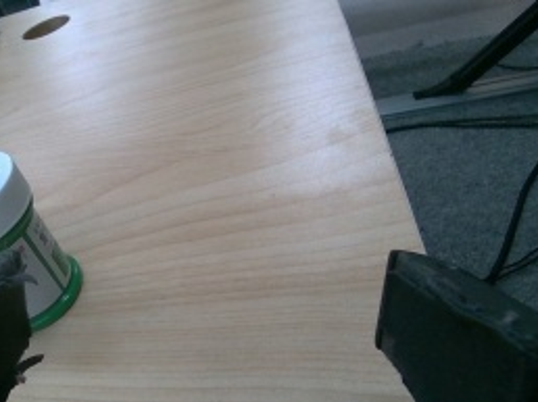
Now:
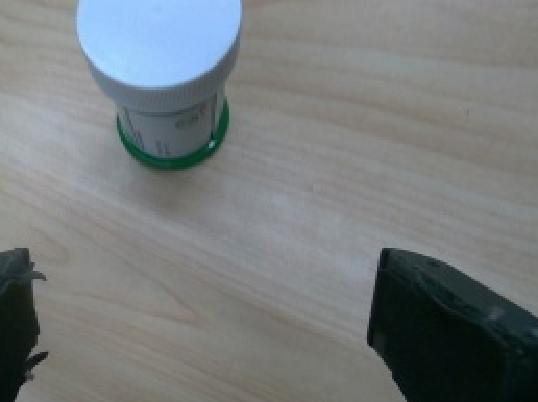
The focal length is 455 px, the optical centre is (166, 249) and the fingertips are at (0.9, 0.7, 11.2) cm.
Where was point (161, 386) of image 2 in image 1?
out of view
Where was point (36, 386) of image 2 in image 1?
out of view
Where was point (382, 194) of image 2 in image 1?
[228, 275]
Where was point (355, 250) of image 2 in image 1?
[221, 327]
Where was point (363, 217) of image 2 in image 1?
[218, 298]
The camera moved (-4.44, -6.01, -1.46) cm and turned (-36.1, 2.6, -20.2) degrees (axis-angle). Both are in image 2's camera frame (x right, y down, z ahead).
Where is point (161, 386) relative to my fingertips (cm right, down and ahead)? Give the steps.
Match in image 1: out of view, so can't triangulate
Depth by eye ≈ 14.4 cm
Right of the camera = (x - centre x) · depth / focal length = (161 - 166) · 14.4 / 455 = -0.2 cm
Down from the camera = (y - centre y) · depth / focal length = (386 - 249) · 14.4 / 455 = 4.3 cm
Offset = (right, down, depth) - fingertips = (-0.2, 4.3, 14.4) - (0.9, 0.7, 11.2) = (-1.1, 3.6, 3.2) cm
Between the fingers? no
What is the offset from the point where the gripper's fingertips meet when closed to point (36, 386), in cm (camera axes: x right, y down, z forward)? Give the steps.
Match in image 1: out of view, so can't triangulate
Depth by eye ≈ 14.7 cm
Right of the camera = (x - centre x) · depth / focal length = (36 - 166) · 14.7 / 455 = -4.2 cm
Down from the camera = (y - centre y) · depth / focal length = (386 - 249) · 14.7 / 455 = 4.4 cm
Offset = (right, down, depth) - fingertips = (-4.2, 4.4, 14.7) - (0.9, 0.7, 11.2) = (-5.1, 3.7, 3.5) cm
Between the fingers? no
